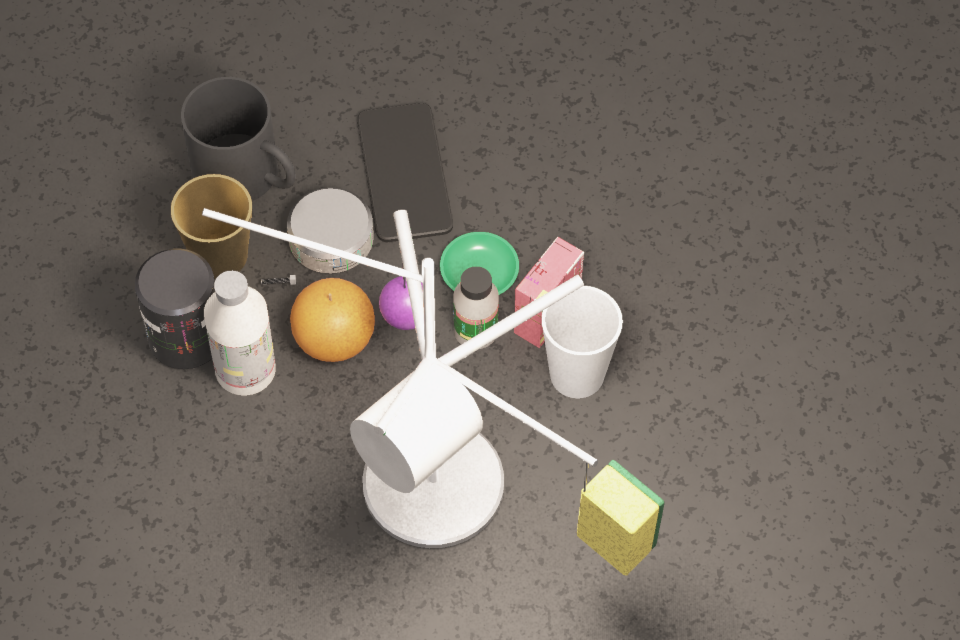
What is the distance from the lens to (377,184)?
225.8 cm

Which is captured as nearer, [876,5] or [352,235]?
[352,235]

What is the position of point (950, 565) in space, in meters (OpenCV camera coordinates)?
(0.436, 0.227, 2.058)

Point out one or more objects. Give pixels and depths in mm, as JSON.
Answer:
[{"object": "mug", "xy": [418, 430], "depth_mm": 1839}]

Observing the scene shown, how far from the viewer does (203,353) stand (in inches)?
84.22

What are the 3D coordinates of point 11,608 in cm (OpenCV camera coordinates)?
(-42.8, 26.4, 203.0)

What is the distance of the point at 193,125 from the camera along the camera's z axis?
223.9 cm

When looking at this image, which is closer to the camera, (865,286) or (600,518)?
(600,518)

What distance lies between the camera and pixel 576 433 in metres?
2.125

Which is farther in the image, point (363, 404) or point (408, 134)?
point (408, 134)

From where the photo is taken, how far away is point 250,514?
2079 millimetres

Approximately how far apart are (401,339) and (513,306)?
0.382ft

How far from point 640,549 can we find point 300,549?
35.8cm

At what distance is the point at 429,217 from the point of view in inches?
88.12

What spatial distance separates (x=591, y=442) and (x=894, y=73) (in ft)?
1.800

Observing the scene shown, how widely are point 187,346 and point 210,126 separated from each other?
0.887 ft

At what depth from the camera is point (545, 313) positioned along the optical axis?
6.793 ft

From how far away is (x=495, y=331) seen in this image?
1903mm
